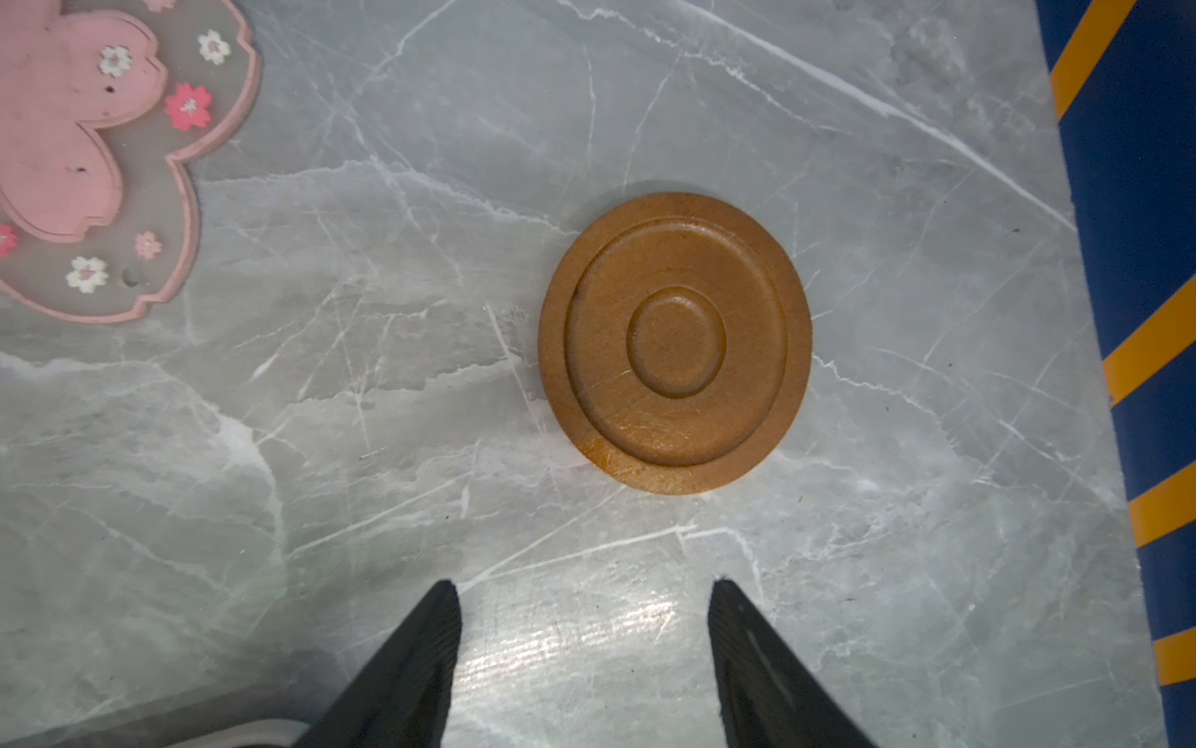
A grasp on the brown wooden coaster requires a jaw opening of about 10.9 centimeters.
